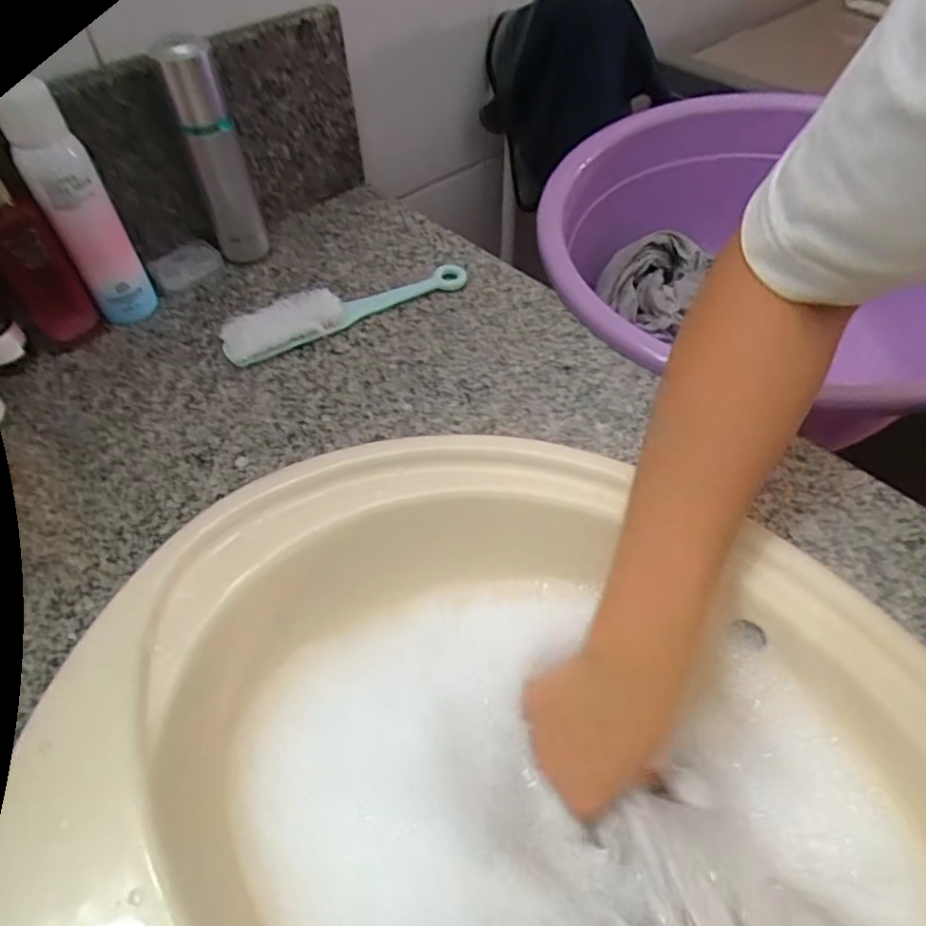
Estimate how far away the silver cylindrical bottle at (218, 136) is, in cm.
49.1
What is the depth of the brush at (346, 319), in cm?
49.7
